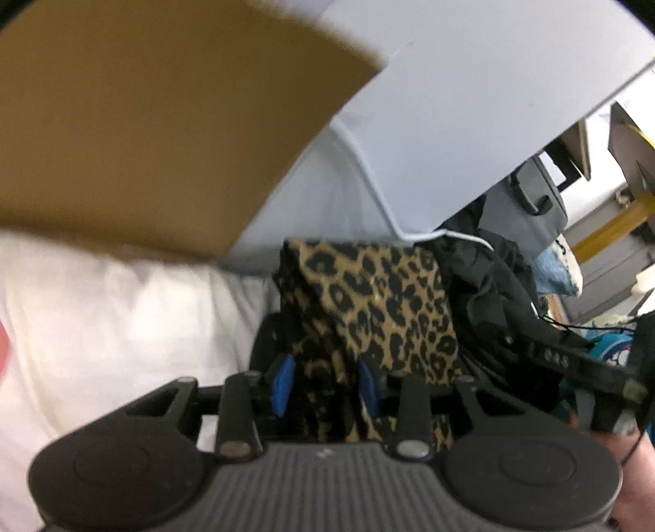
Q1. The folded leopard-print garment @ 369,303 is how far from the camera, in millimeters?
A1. Maybe 225 millimeters.

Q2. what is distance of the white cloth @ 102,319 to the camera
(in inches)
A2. Looks like 6.4 inches.

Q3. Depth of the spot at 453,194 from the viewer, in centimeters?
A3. Maybe 27.6 centimeters.

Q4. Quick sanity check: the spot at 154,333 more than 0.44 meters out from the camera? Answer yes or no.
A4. No.

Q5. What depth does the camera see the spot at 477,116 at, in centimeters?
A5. Looks like 18.6 centimeters.

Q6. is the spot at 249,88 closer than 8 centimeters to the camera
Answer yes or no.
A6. No.

